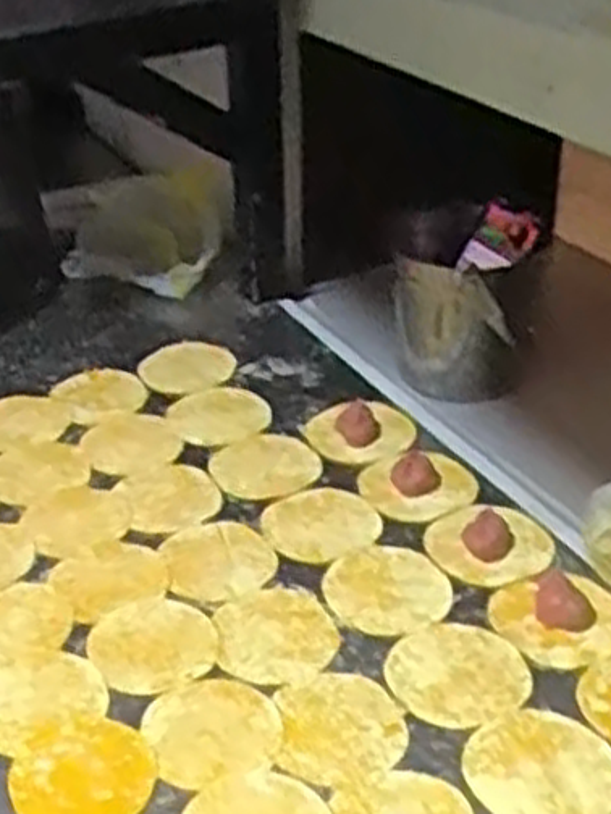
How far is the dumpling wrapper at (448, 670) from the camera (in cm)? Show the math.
Endpoints: (383, 676), (532, 676)
True size: about 9.3 cm
Size in pixels = 532 - 383 = 149 px
Focal length: about 1150 px
Depth = focal length * true size / size in pixels = 1150 * 9.3 / 149 = 71.8 cm
